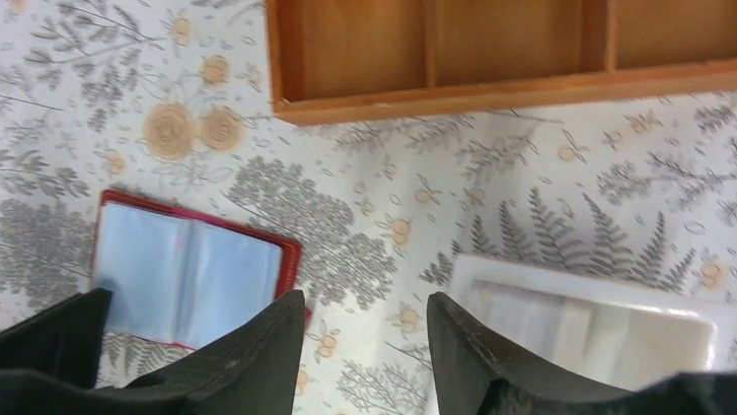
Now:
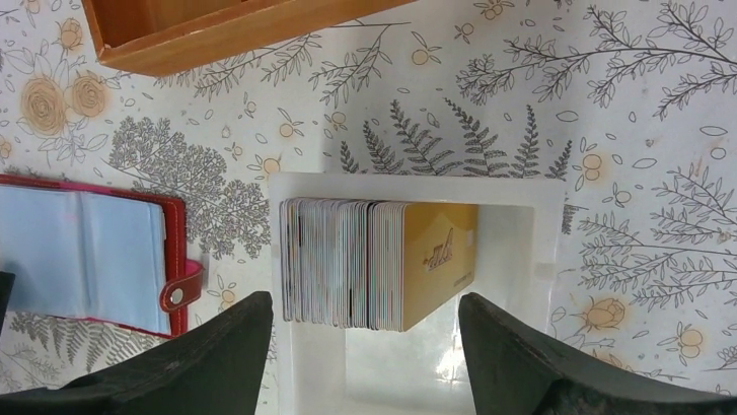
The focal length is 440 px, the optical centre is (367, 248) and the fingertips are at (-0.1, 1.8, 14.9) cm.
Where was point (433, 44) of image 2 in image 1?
[581, 144]
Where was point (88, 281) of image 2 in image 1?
[182, 307]
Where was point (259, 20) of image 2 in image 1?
[440, 103]
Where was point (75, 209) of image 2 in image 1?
[186, 237]
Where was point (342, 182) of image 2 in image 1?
[531, 274]
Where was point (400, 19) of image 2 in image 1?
[555, 118]
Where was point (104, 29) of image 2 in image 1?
[283, 85]
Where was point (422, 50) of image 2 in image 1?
[569, 147]
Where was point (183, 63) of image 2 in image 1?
[337, 120]
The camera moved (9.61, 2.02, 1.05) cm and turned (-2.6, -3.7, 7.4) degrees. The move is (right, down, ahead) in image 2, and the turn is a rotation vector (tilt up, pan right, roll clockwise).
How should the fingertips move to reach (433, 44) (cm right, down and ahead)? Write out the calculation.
Same point in image 1: (581, 144)
Lens distortion: small
Corrected for the turn = (581, 144) rotated by (2.6, 3.7, -7.4) degrees = (603, 89)
Shift in x = 603 - 433 = 170 px
Pixels from centre = 603 - 367 = 236 px
Depth = (focal length * move right - pixels from centre * move ahead) / shift = (440 * 9.61 - 236 * 1.05) / 170 = (4228.4 - 247.8) / 170 = 3980.6 / 170 = 23.4 cm
Right of the camera ≈ 3.6 cm
Down from the camera ≈ -11.0 cm
Offset = (right, down, depth) - fingertips = (3.6, -11.0, 23.4) - (-0.1, 1.8, 14.9) = (3.7, -12.8, 8.5) cm
Is that point where the fingertips would close? no
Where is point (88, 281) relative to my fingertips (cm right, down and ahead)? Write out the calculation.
Same point in image 1: (182, 307)
Lens distortion: small
Corrected for the turn = (182, 307) rotated by (2.6, 3.7, -7.4) degrees = (223, 306)
Shift in x = 223 - 88 = 135 px
Pixels from centre = 223 - 367 = -144 px
Depth = (focal length * move right - pixels from centre * move ahead) / shift = (440 * 9.61 - (-144) * 1.05) / 135 = (4228.4 - (-151.2)) / 135 = 4379.6 / 135 = 32.4 cm
Right of the camera ≈ -20.7 cm
Down from the camera ≈ 2.5 cm
Offset = (right, down, depth) - fingertips = (-20.7, 2.5, 32.4) - (-0.1, 1.8, 14.9) = (-20.6, 0.7, 17.5) cm
Is that point where the fingertips would close? no
